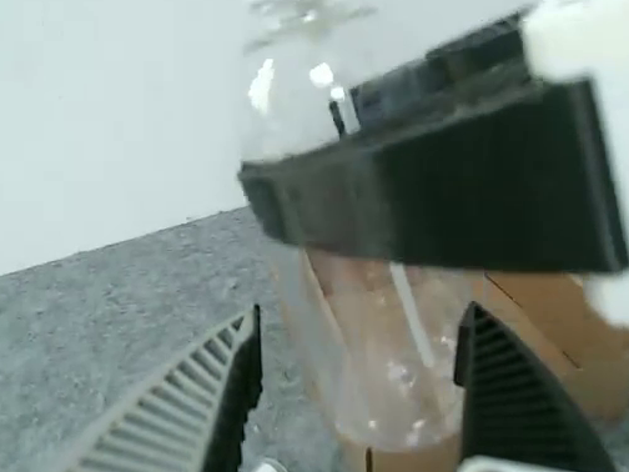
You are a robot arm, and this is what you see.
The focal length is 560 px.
I need to know which of the surface at <64, 416> and the surface at <180, 34> is farther from the camera.
=> the surface at <180, 34>
I want to know how far the surface at <182, 346> is from the camera.
=> 39.0 cm
For this image, determine the depth of the surface at <199, 53>.
=> 46.5 cm
What is the depth value of the surface at <523, 251>?
=> 6.7 cm
I want the depth gap: how far behind the surface at <478, 175> is the surface at <86, 392>?
=> 29.7 cm
